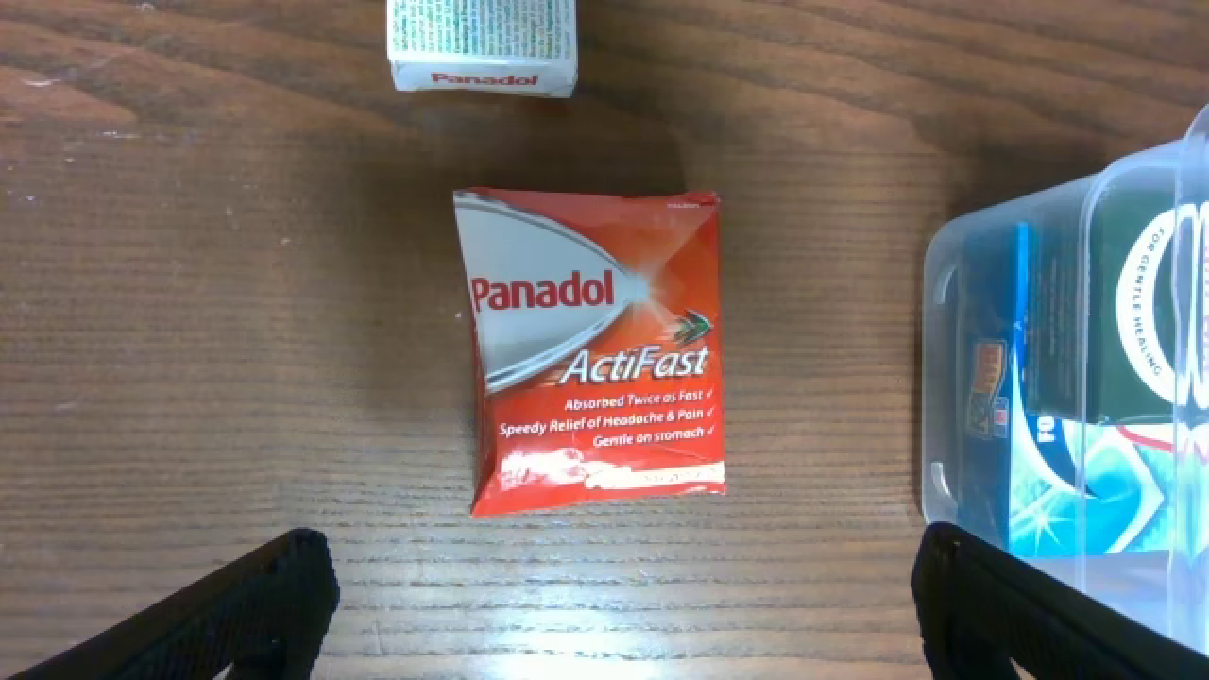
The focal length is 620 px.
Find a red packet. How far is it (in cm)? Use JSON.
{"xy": [590, 265], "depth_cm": 15.5}
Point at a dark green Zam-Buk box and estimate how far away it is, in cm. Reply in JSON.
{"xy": [1130, 314], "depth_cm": 15.6}
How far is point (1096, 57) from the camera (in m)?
0.216
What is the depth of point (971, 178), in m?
0.209
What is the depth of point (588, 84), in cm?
18.8
